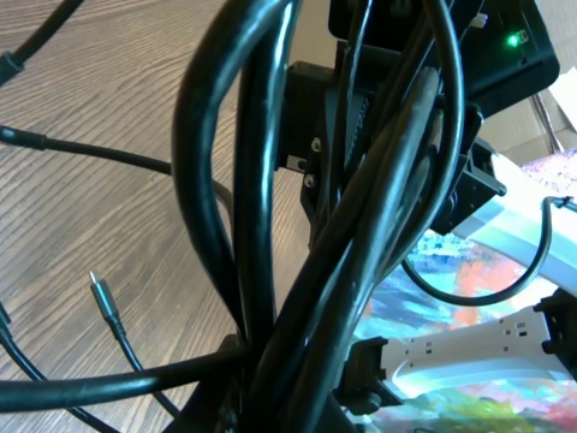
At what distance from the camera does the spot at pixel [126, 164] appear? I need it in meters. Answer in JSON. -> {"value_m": 0.482}
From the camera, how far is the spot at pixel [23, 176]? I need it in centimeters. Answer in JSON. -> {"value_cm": 37.7}
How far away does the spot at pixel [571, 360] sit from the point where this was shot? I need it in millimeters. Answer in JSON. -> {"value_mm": 374}
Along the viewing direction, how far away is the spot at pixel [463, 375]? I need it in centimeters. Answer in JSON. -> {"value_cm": 45.2}
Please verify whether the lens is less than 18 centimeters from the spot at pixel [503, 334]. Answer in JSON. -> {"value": false}
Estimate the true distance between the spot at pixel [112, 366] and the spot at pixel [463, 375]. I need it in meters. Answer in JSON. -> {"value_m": 0.386}
